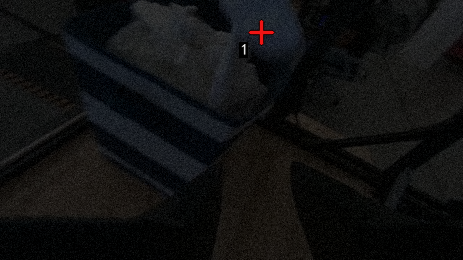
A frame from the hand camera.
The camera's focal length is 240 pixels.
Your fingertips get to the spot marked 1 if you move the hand 2.5 centimetres to the right, 7.3 centimetres up and 22.2 centimetres forward.
